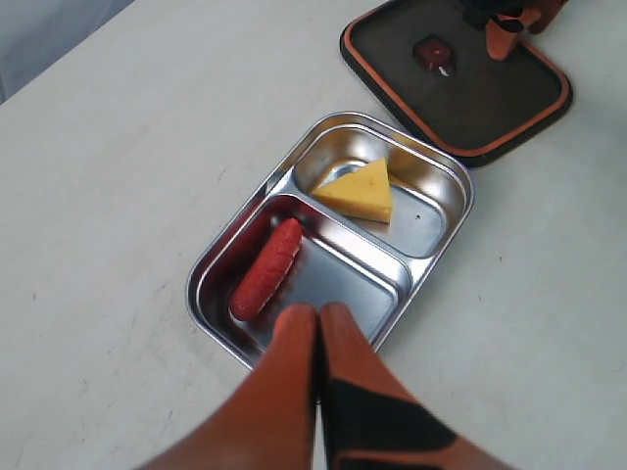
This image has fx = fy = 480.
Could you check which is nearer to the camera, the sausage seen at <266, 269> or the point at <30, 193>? The sausage seen at <266, 269>.
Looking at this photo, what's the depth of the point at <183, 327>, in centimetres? 41.6 cm.
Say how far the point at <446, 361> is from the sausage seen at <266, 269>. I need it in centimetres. 15.8 cm.
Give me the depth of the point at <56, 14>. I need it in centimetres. 61.8 cm.
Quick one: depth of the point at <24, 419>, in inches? 15.8 in.
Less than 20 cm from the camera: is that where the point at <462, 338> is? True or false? False.
